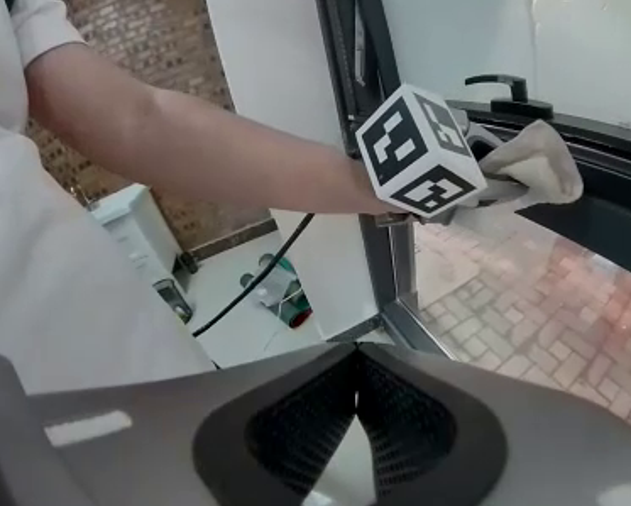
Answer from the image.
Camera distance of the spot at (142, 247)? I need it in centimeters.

141.5 cm

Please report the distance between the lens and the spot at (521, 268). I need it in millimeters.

1165 mm

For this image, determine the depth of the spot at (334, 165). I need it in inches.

9.0 in

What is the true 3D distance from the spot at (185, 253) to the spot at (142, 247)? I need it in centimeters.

49.1 cm

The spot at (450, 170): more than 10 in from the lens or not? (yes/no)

no

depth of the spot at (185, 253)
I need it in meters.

1.905 m

